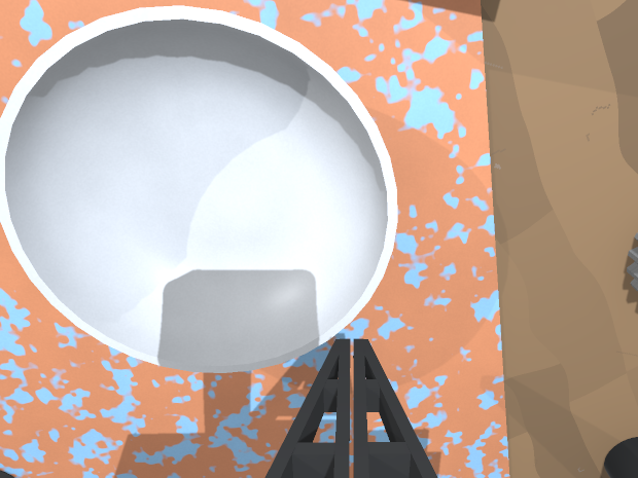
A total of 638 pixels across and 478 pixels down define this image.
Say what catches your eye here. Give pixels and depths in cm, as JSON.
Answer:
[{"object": "bowl", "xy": [195, 189], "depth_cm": 17.0}]

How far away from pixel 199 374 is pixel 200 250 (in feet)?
0.197

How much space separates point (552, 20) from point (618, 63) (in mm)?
28

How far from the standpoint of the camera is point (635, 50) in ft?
0.499

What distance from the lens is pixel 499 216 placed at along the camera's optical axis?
0.178 m

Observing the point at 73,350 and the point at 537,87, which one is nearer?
the point at 537,87

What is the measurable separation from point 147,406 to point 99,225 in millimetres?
89

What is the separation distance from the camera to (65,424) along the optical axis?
0.220 metres

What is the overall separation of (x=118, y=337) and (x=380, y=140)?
104 mm

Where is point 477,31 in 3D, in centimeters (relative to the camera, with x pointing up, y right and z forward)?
(6.6, 5.0, 15.0)

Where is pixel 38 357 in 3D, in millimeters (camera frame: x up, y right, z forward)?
(-47, -110, 205)

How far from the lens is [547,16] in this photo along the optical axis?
149 mm

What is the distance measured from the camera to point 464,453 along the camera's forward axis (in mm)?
229

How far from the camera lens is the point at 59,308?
0.158m

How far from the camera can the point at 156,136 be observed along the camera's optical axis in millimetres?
162

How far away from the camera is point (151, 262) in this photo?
0.178 m
